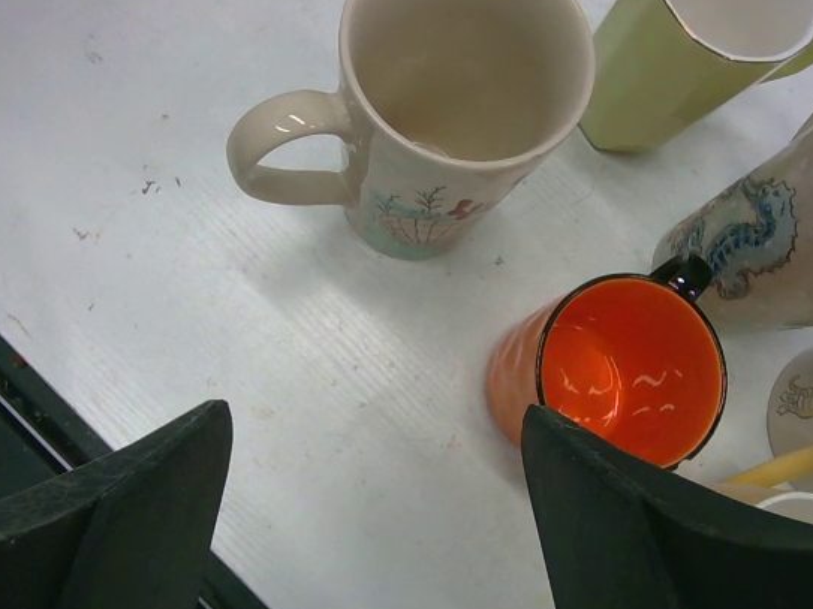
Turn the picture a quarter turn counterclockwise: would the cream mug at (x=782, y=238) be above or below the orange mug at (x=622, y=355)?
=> above
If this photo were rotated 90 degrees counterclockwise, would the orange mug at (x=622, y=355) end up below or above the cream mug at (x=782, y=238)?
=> below
